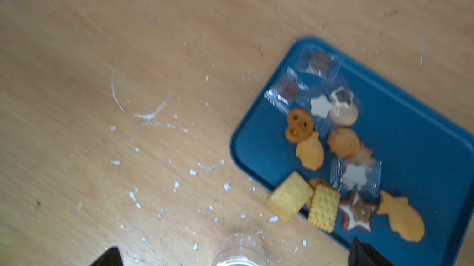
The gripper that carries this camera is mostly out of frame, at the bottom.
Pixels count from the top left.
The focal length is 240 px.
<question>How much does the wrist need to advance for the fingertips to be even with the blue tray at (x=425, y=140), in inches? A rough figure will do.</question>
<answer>9 in.</answer>
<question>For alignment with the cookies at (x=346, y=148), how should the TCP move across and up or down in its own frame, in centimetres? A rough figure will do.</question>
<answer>Right 15 cm; down 8 cm.</answer>
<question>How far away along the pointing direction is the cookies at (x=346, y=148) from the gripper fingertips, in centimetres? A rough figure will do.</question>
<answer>21 cm.</answer>
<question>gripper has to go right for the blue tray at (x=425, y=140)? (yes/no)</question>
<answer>Yes.</answer>
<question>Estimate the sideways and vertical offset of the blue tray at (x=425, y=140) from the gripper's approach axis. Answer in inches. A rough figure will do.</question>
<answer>Right 10 in; down 3 in.</answer>
